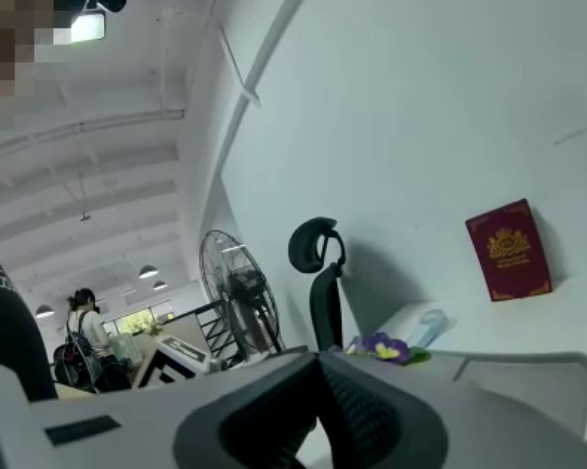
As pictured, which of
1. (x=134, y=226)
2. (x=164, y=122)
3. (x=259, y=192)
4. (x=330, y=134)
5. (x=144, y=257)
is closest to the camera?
(x=330, y=134)

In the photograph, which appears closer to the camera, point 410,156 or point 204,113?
point 410,156

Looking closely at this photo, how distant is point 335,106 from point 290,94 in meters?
0.306

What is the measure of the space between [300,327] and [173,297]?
4824mm

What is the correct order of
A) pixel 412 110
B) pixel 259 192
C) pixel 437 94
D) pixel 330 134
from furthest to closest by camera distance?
1. pixel 259 192
2. pixel 330 134
3. pixel 412 110
4. pixel 437 94

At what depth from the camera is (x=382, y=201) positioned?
27.57 inches

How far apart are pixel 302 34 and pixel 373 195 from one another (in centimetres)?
76.8

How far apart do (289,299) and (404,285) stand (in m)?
0.936

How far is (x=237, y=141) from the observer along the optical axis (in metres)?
1.569

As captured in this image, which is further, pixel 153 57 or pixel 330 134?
pixel 153 57

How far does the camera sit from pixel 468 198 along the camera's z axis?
46.8cm

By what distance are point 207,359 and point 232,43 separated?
170.9 cm

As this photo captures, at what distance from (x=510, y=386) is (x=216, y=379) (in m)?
0.358

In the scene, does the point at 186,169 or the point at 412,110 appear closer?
the point at 412,110

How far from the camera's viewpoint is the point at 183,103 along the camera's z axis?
242.7cm

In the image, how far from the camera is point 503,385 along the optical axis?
190 millimetres

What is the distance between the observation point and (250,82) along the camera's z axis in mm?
1158

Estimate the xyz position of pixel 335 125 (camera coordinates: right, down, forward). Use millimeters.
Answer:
(149, -412, 785)

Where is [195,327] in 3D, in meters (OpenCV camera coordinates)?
(-1.135, 1.047, 2.404)

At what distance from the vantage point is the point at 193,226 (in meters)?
3.646

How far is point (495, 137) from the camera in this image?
374 mm

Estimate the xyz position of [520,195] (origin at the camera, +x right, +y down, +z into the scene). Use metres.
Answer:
(0.512, -0.093, 0.358)

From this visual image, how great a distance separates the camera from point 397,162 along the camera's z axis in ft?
2.027
